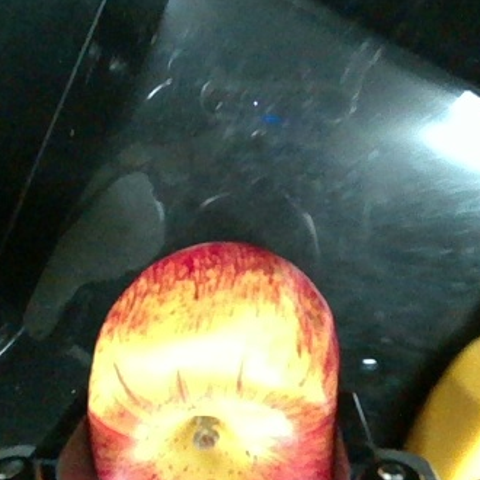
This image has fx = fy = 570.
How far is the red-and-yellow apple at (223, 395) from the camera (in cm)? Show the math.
True size ~ 5.9 cm
Opposite edges: (89, 388), (335, 401)
Apparent size = sqrt((335 - 89)**2 + (401 - 388)**2) = 246 px
Distance = focal length * true size / apparent size = 570 * 5.9 / 246 = 13.7 cm
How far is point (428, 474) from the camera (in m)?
0.11
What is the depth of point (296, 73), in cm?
20.1
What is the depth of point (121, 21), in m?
0.20
